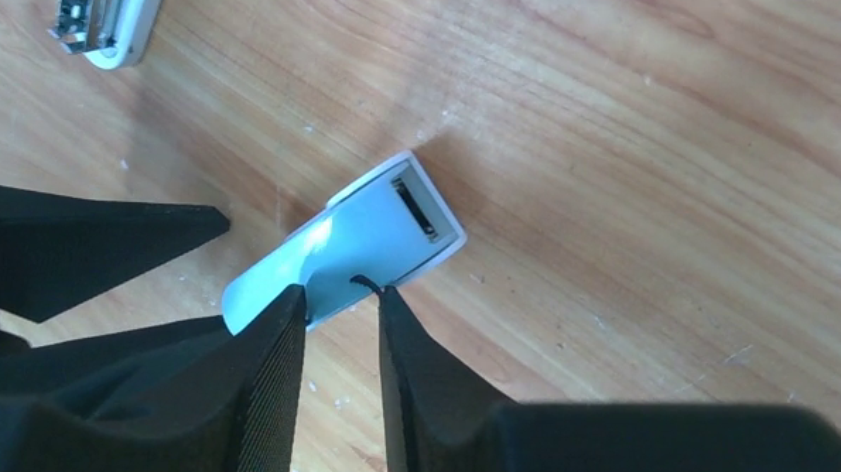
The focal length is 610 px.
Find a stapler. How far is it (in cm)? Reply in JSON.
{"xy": [386, 232], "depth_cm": 14.1}
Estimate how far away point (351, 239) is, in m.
0.141
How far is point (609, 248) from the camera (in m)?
0.143
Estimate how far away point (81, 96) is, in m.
0.226
